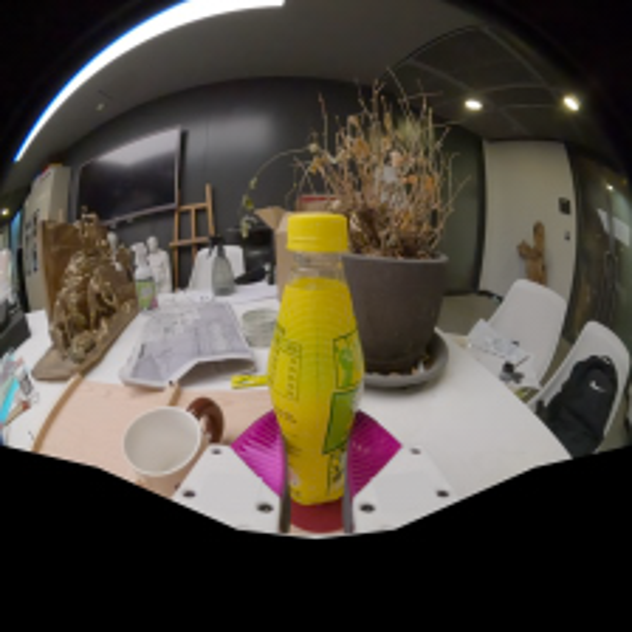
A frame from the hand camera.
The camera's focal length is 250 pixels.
The depth of pixel column 232, row 122 is 1754 mm.
Pixel column 131, row 348 appears at a camera distance of 469 mm.
The z-distance from the camera to pixel column 356, row 371 is 111 mm.
